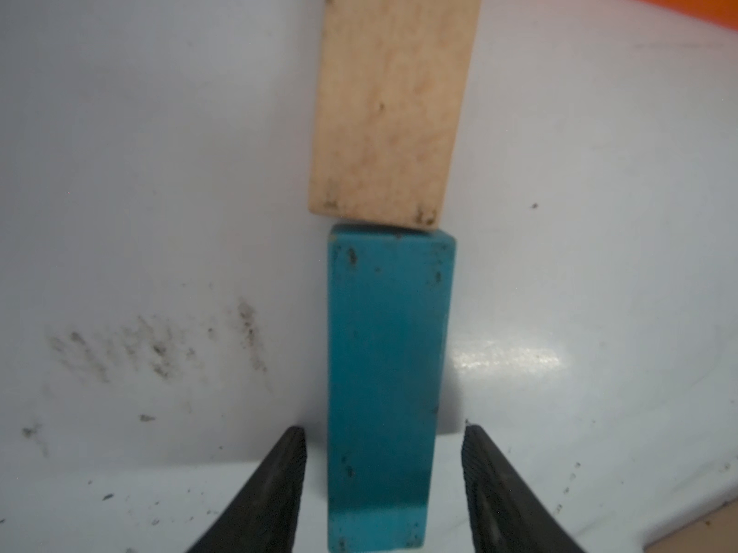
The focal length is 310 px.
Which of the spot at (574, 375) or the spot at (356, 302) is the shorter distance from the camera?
spot at (356, 302)
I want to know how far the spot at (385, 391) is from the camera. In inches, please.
3.1
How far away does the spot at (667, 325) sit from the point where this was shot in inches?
3.7
